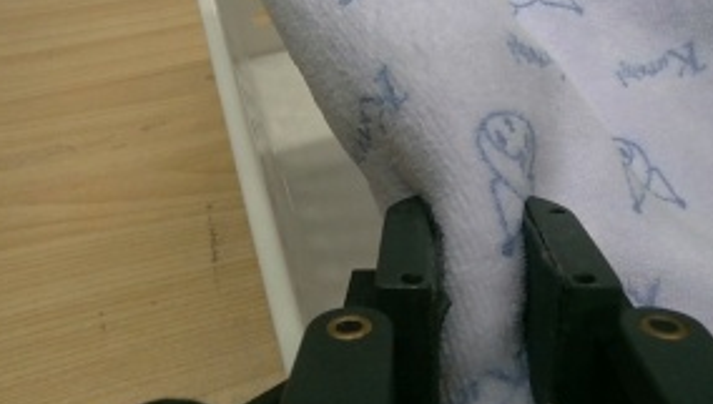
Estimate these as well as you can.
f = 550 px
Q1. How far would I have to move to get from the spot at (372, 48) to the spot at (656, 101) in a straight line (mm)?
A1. roughly 98 mm

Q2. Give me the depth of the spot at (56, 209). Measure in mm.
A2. roughly 241 mm

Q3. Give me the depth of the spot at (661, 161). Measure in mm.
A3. roughly 140 mm

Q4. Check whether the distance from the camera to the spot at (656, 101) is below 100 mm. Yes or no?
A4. no

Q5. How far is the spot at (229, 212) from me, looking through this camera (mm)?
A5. roughly 234 mm

